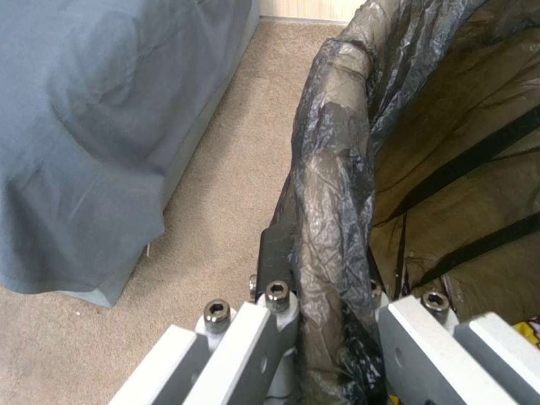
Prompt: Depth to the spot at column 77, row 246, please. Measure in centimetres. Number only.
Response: 41

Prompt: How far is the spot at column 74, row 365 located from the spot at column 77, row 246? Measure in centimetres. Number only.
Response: 21

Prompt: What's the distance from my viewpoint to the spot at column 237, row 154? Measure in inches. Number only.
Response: 29

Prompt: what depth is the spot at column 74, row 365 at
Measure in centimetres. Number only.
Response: 53

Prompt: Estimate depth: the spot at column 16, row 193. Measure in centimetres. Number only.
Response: 35

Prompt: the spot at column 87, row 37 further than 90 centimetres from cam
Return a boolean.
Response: False

